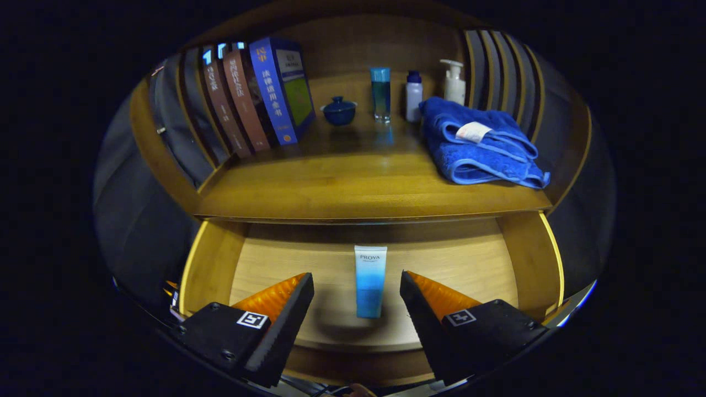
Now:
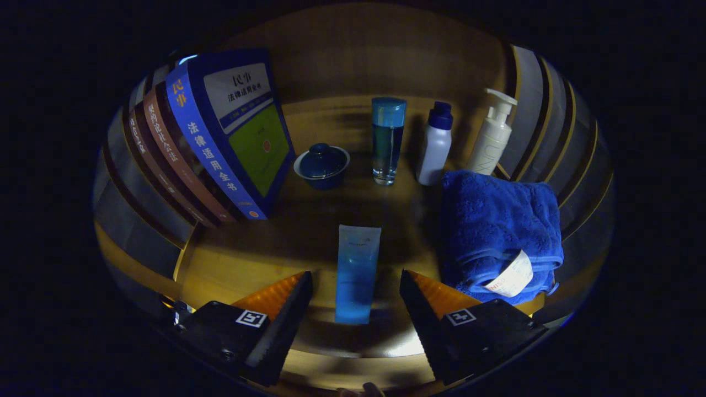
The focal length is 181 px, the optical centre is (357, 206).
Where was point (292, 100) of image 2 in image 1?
[314, 78]
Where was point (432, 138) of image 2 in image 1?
[410, 88]
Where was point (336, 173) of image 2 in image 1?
[349, 108]
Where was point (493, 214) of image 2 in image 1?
[449, 108]
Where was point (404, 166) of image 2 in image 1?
[395, 114]
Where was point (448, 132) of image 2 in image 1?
[419, 84]
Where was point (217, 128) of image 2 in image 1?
[280, 76]
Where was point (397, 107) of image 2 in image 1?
[386, 69]
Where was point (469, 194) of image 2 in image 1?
[432, 102]
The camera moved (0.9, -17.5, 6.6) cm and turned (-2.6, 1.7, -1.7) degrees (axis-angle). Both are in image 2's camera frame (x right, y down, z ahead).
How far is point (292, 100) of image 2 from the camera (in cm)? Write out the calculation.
Same point in image 1: (314, 78)
Lens distortion: too large to triangulate
Depth by eye ~ 23.2 cm
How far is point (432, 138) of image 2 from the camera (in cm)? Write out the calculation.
Same point in image 1: (410, 88)
Lens distortion: too large to triangulate
Depth by eye ~ 19.5 cm
